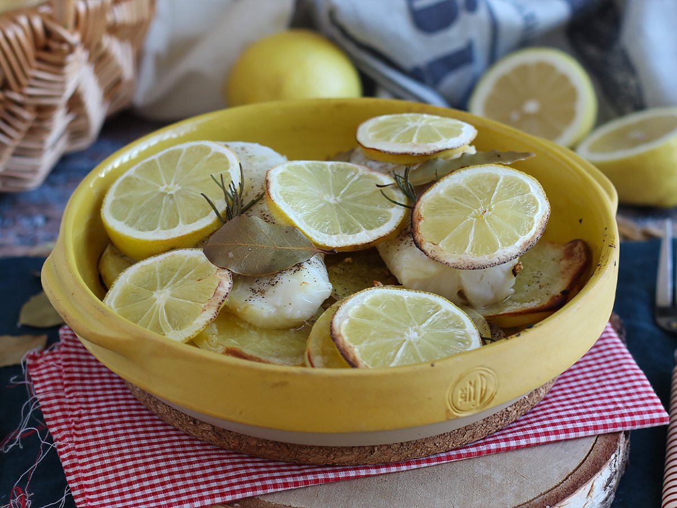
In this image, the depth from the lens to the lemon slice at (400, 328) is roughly 41.1 cm.
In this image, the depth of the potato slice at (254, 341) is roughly 43.9 cm.
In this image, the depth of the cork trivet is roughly 42.2 cm.
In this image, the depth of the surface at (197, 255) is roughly 44.9 cm.
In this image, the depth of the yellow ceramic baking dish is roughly 38.0 cm.
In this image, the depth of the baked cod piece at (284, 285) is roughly 44.3 cm.
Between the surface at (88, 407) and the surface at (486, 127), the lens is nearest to the surface at (88, 407).
